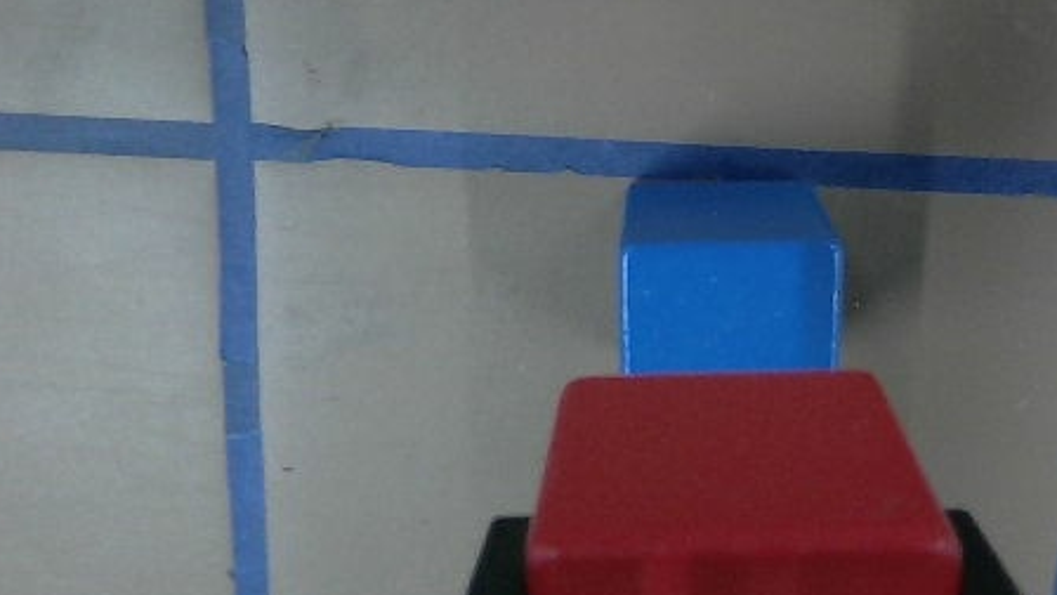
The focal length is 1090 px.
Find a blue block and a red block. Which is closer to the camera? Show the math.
Blue block: pixel (727, 260), depth ~ 23.8 cm
Red block: pixel (744, 553), depth ~ 12.3 cm
Compare the depths: 12.3 < 23.8
Closer to the camera: red block
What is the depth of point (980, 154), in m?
0.282
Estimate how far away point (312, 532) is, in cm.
31.1
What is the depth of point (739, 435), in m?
0.146
